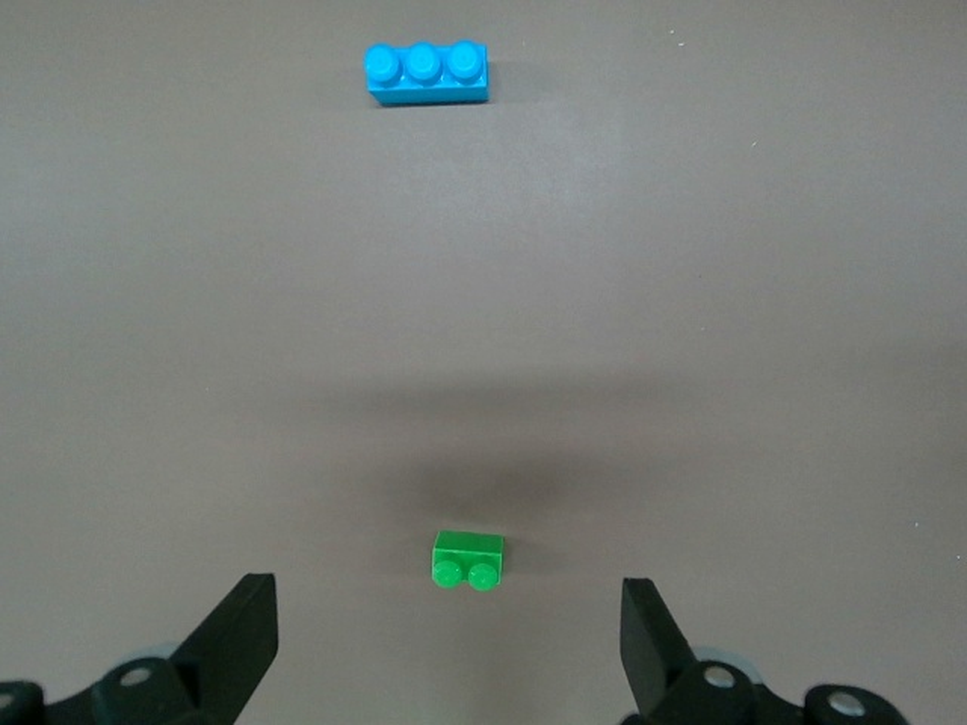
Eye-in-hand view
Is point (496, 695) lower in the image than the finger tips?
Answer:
Yes.
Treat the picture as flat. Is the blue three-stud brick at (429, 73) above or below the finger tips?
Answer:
The blue three-stud brick at (429, 73) appears above the finger tips in the picture.
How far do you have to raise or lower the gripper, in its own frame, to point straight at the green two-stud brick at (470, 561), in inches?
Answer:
In the end effector's frame, the vertical correction needed to align with the green two-stud brick at (470, 561) is 5.4 inches down.
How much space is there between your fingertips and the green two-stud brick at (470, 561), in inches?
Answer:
Close to 14.5 inches.
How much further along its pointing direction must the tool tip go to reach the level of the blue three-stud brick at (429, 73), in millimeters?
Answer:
Something like 308 millimeters.
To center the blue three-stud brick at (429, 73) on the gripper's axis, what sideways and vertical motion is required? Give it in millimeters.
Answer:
It's 35 millimeters to the left and 264 millimeters up.
